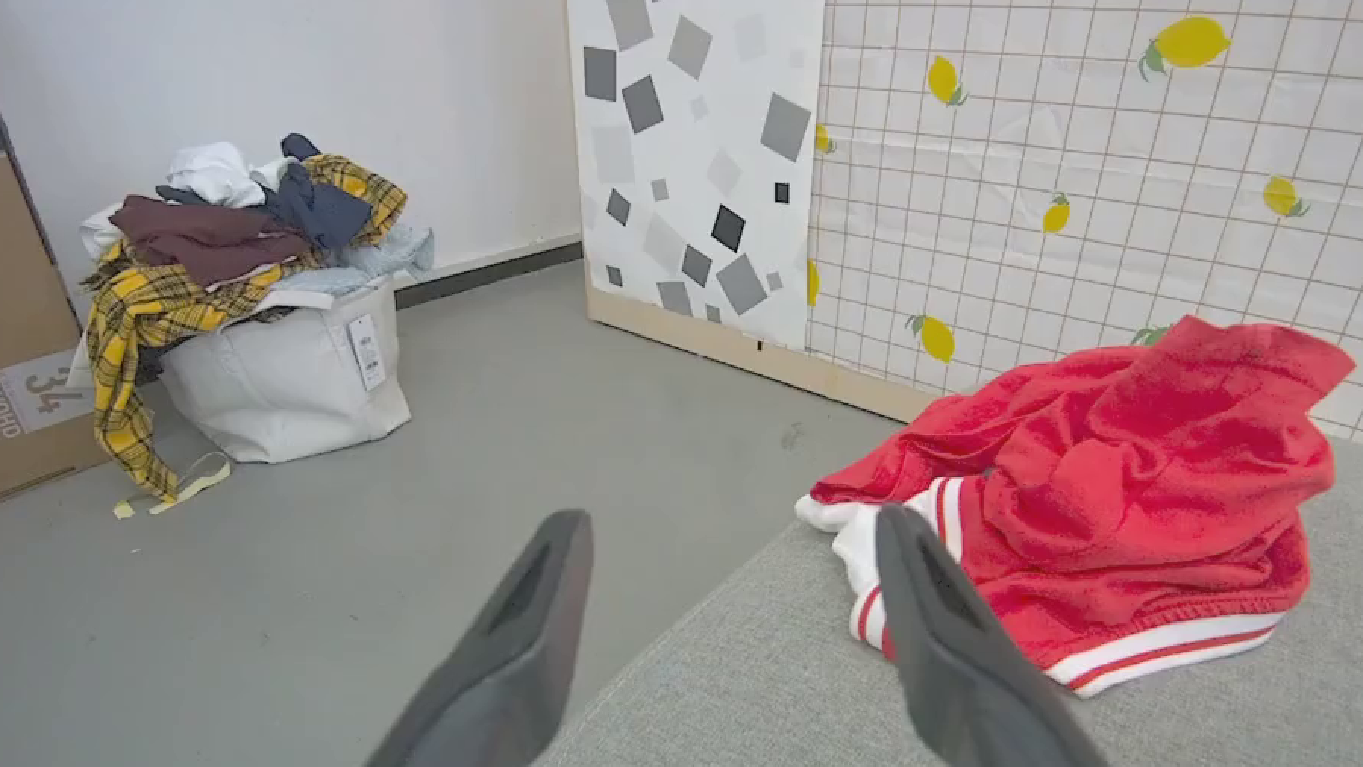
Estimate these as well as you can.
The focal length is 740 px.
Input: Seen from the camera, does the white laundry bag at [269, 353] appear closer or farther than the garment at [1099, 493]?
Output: farther
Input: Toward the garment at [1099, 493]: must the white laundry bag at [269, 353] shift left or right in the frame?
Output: right
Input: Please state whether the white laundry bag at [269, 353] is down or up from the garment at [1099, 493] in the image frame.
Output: up
